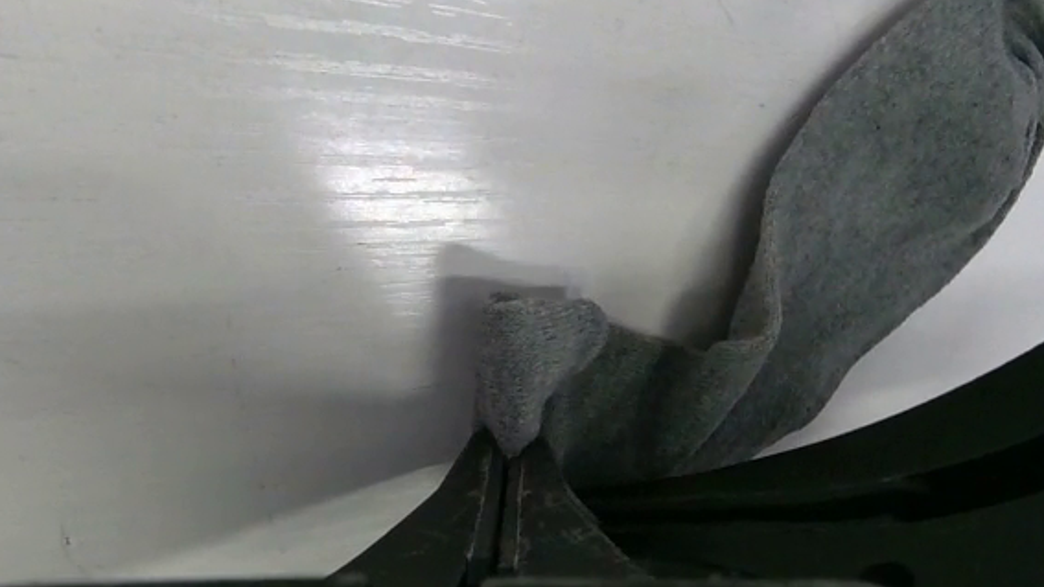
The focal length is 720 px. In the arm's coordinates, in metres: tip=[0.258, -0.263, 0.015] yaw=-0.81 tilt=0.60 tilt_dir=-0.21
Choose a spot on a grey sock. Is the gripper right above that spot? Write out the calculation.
Grey sock: at (908, 164)
Going straight down, the gripper lands at: (493, 427)
Gap right in the image ~ 0.105 m
Gap up in the image ~ 0.044 m
Image right, in the arm's axes = (cos(yaw), sin(yaw)) = (cos(-0.81), sin(-0.81)) = (0.689, -0.724)
Image up, in the arm's axes = (-sin(yaw), cos(yaw)) = (0.724, 0.689)
Move = gap right * image right + gap up * image up = 0.105 * (0.689, -0.724) + 0.044 * (0.724, 0.689) = (0.104, -0.046) m
Goal = tip + move = (0.258, -0.263) + (0.104, -0.046) = (0.362, -0.309) m
Length of the move = sqrt(0.104**2 + (-0.046)**2) = 0.114 m
Lined up (within 0.02 m)? 0.114 >= 0.02, so no
